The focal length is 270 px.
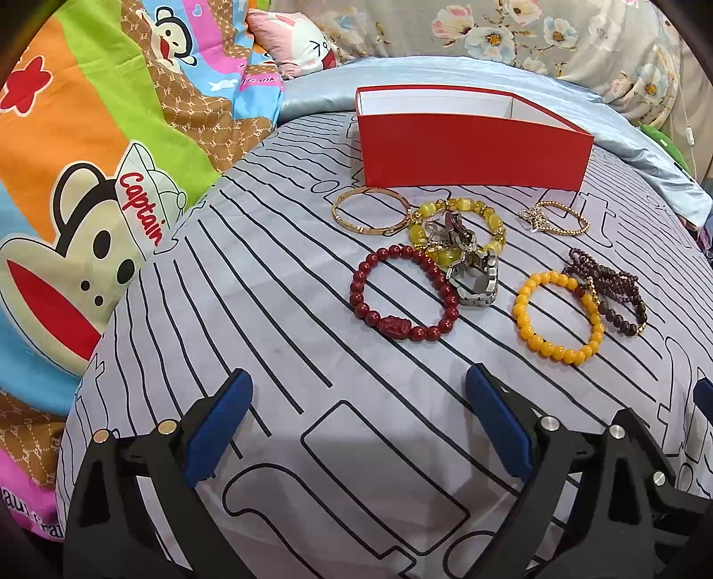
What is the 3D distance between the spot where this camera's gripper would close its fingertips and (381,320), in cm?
2.4

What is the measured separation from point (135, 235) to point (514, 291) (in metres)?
0.321

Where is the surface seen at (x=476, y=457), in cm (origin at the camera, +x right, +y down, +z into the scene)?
(5.0, 7.0, 9.1)

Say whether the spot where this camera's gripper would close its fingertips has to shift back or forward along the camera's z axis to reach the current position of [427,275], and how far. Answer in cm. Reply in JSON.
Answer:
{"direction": "forward", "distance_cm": 2.7}

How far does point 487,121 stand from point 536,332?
0.516ft

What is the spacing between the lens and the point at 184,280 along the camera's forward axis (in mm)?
178

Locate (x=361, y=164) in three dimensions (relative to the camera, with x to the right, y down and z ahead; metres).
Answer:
(0.005, -0.129, 0.262)

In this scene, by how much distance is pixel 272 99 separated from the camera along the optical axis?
1.367 ft

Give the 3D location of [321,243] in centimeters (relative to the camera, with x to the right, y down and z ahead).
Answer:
(-2.4, -3.2, 18.7)

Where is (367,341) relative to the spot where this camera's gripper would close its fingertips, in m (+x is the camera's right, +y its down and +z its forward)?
(0.006, -0.009, 0.005)

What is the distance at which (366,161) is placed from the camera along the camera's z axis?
206mm

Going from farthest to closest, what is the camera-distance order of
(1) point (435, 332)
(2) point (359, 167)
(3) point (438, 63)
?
(3) point (438, 63)
(2) point (359, 167)
(1) point (435, 332)

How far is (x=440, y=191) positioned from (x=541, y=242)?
0.306 ft

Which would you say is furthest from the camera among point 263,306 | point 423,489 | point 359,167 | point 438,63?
point 438,63

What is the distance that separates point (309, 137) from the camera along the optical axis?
337 mm

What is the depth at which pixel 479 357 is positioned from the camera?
12.2 centimetres

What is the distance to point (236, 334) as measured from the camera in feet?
0.477

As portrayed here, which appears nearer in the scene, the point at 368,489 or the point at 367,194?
the point at 368,489

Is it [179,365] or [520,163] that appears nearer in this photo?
[179,365]

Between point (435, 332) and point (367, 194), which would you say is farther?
point (367, 194)

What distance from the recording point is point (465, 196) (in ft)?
0.674

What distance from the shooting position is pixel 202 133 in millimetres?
344

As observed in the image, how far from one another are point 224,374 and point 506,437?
133 mm

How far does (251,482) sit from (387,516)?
0.197 ft

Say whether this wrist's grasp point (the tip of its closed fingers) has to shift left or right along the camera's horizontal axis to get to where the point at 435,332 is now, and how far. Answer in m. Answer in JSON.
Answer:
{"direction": "right", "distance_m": 0.039}

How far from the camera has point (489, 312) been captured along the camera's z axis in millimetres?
137

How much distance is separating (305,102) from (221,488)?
0.538 m
